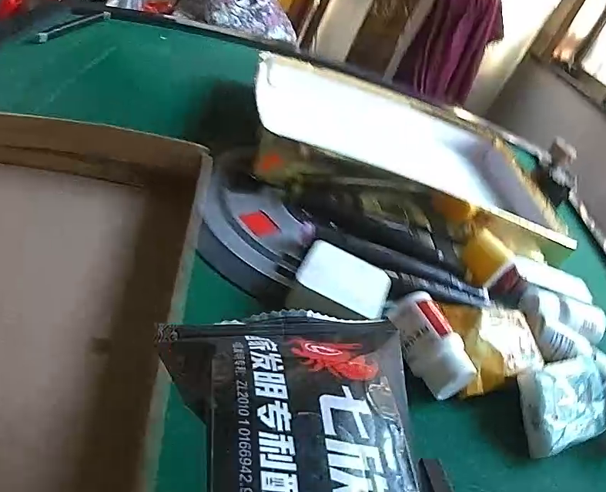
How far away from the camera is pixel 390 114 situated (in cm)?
56.1

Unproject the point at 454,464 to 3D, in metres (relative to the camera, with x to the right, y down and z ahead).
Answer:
(0.080, 0.114, 0.222)

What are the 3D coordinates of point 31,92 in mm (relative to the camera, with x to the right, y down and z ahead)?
(-253, -157, 379)

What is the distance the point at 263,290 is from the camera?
27.5cm

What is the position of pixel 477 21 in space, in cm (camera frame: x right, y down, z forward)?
(45.5, -64.8, 115.7)

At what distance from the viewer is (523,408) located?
254 millimetres

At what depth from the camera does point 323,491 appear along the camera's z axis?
7.9cm

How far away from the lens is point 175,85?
0.47 m

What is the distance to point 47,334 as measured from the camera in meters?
0.20

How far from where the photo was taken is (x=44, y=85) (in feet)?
1.30

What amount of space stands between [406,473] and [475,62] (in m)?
1.36

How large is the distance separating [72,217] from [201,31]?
0.49 m

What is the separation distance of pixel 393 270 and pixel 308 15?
6.679 feet

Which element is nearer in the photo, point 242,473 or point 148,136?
point 242,473

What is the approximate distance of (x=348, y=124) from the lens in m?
0.52

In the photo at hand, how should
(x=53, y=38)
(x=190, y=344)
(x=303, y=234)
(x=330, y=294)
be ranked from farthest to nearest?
(x=53, y=38)
(x=303, y=234)
(x=330, y=294)
(x=190, y=344)

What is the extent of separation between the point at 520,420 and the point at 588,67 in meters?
2.07

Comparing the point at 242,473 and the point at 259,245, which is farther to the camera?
the point at 259,245

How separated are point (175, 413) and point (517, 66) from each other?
7.356ft

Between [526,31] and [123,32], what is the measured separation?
6.001ft

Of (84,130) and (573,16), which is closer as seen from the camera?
(84,130)

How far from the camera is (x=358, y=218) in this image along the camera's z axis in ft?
1.15

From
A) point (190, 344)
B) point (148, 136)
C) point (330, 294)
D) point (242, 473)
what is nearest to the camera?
point (242, 473)
